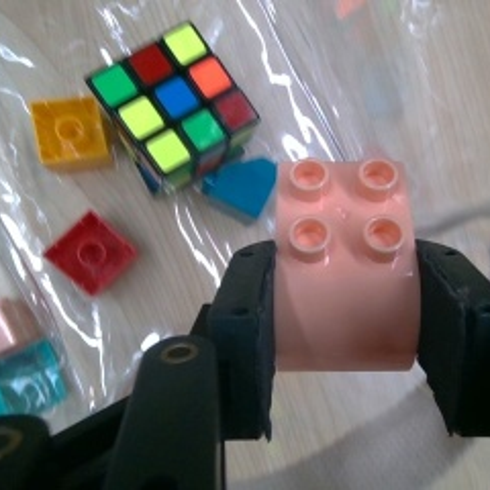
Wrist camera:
In a horizontally flipped copy of this photo, is the pink brick at (346, 260) to the left or right of the blue brick at (239, 184)?
=> left
Suppose the pink brick at (346, 260) and the blue brick at (239, 184) were shifted, keeping their distances from the camera, so it looked straight through both. Which would be at the back, the pink brick at (346, 260) or the blue brick at (239, 184)?
=> the blue brick
Under the convention that brightness falls off with distance from the lens in a depth image, which object shows up more brightly, the blue brick at (239, 184) or the pink brick at (346, 260)?
=> the pink brick
If this picture were rotated 180 degrees, would the pink brick at (346, 260) end up to the right or left of the blue brick at (239, 184)?
=> left
If you convert top-origin pixel y to y-up coordinates using y' = height - y, which has the larger y', the blue brick at (239, 184) or the pink brick at (346, 260)?
=> the blue brick
